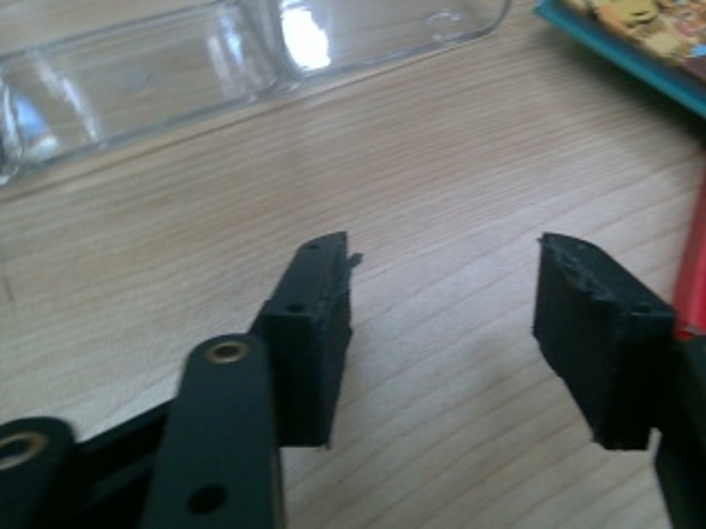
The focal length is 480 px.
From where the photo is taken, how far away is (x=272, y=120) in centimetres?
15.0

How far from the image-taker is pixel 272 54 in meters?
0.161

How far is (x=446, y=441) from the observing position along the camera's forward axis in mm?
109

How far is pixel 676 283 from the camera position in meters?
0.122

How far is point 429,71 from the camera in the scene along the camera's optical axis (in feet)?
0.517

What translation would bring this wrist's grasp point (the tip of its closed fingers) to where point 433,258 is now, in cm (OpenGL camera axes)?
(0.2, 0.3, -1.8)

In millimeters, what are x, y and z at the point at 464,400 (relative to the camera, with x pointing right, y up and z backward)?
(27, -33, -113)

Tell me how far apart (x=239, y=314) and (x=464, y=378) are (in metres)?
0.058

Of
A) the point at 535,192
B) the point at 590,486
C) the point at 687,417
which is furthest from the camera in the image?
the point at 535,192

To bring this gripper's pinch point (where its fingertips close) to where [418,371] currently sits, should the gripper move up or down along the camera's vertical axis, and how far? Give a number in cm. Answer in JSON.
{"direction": "down", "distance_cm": 2.4}

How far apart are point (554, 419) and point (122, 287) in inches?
4.42

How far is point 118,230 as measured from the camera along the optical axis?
13.4 centimetres

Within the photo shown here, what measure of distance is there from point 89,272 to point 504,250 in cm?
10.9

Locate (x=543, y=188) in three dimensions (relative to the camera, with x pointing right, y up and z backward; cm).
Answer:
(5.7, 2.3, -13.8)

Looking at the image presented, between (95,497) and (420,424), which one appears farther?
(420,424)

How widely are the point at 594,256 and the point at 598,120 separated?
0.089m

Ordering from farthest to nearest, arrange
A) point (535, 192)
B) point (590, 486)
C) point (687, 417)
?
point (535, 192), point (590, 486), point (687, 417)

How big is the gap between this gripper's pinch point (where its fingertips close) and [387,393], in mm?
31

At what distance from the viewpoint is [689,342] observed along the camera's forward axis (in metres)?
0.063

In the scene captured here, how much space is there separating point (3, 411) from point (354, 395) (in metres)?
0.079

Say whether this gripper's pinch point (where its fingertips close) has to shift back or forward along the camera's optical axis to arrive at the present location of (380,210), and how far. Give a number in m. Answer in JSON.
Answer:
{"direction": "forward", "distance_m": 0.025}

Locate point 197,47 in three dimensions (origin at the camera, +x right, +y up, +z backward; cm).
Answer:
(-5.1, 7.2, -16.3)

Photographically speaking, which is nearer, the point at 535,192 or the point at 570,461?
the point at 570,461

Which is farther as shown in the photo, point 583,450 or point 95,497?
point 583,450

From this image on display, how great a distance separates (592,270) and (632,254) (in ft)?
0.209

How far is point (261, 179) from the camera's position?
14.0cm

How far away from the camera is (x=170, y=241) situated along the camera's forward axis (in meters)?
0.133
